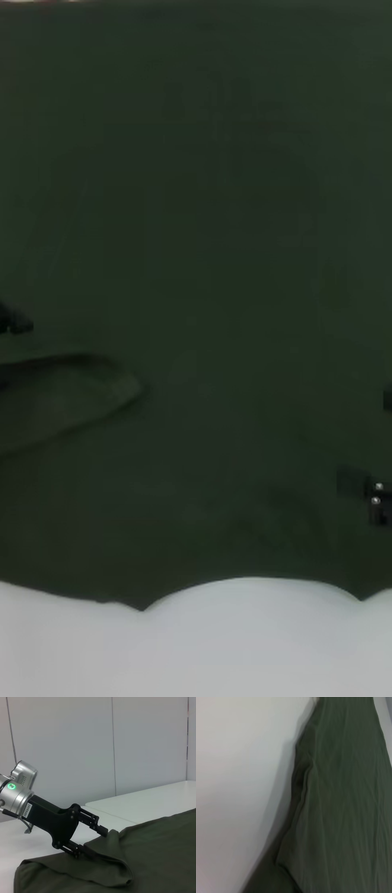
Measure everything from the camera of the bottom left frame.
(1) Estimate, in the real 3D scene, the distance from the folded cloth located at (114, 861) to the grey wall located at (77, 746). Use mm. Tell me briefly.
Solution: roughly 563 mm
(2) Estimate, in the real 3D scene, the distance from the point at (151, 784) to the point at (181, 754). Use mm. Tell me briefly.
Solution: roughly 217 mm
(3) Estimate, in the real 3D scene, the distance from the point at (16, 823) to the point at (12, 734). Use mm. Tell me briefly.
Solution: roughly 283 mm
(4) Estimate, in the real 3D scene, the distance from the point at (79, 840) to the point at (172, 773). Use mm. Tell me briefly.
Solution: roughly 757 mm
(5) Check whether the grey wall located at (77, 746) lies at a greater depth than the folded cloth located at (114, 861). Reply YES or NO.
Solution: YES
